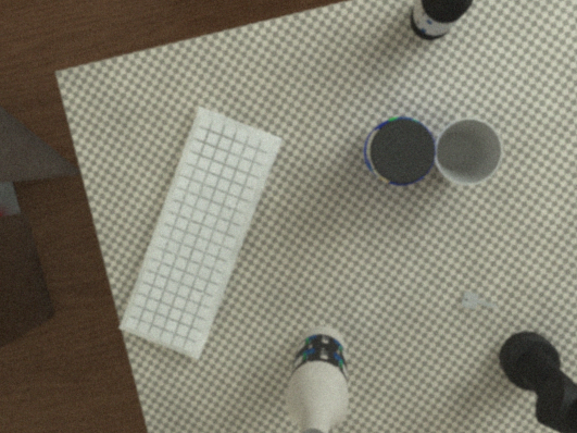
Along the camera's viewing axis, the cup @ <468, 151> is 33.2 inches out.
The jar @ <400, 150> has a depth from the camera of 28.0 inches.
The real-world distance between the keyboard @ <200, 232> and the point at <363, 27> is approximately 15.0 inches.
Relative to the camera, the keyboard @ <200, 232> sits at a depth of 34.5 inches.
